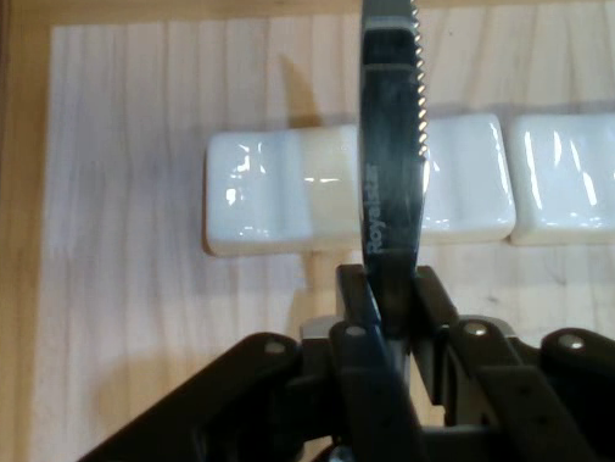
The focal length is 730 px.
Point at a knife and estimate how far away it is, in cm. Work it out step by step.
Position in the image: (393, 122)
Edges: (359, 124), (425, 123)
Size in the image = sqrt((425 - 359)^2 + (124 - 123)^2) = 66 px
Real size ≈ 1.4 cm
Depth = focal length * real size / size in the image = 730 * 1.4 / 66 = 15.5 cm
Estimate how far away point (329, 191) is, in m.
0.256
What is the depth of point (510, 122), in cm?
26.2
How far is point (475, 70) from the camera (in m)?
0.281
